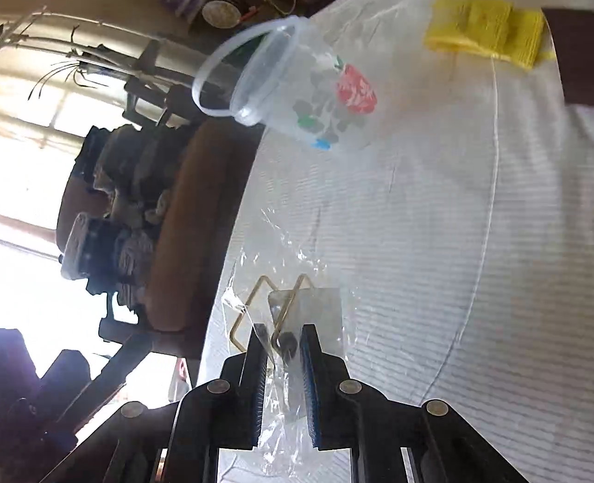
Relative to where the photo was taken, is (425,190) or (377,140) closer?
(425,190)

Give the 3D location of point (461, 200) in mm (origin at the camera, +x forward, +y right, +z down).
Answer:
(162, 106, -27)

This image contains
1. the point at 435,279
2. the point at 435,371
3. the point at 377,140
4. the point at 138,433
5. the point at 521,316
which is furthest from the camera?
the point at 377,140

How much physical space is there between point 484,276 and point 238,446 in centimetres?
14.9

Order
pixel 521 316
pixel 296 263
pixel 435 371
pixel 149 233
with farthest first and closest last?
pixel 149 233 → pixel 296 263 → pixel 435 371 → pixel 521 316

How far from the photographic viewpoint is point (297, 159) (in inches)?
13.36

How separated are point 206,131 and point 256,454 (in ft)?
2.845

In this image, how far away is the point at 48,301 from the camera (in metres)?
1.210

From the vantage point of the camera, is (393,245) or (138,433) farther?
(393,245)

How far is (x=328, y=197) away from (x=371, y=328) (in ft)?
0.440

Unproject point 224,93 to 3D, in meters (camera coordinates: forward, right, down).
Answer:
(0.221, -0.062, -0.130)

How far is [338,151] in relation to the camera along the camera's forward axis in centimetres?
27.8

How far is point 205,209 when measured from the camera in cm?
85.6

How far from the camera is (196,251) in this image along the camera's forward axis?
84.8cm

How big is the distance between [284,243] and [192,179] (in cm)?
63.1

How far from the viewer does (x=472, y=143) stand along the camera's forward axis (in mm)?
161

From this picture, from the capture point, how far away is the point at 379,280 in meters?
0.200

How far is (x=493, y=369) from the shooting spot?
116 millimetres

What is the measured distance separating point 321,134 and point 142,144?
2.941ft

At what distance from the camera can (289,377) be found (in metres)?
0.114

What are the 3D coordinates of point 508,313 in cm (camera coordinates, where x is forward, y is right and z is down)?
(11.9, 11.5, 3.6)

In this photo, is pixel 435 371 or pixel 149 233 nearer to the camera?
pixel 435 371

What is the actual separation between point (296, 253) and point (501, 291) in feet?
0.658
